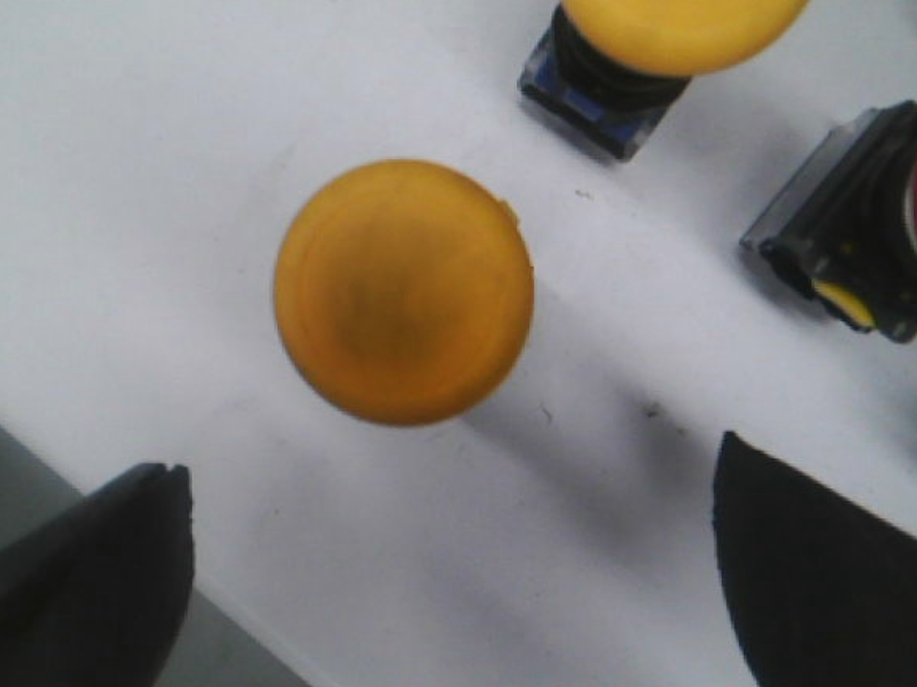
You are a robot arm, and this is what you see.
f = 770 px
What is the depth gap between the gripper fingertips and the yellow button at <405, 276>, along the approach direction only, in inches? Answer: That'd be 0.4 in.
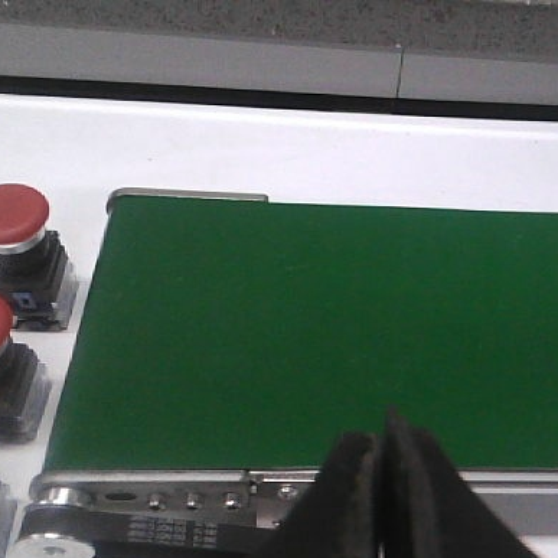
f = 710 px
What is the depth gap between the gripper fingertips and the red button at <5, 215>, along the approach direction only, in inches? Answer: That'd be 9.5 in.
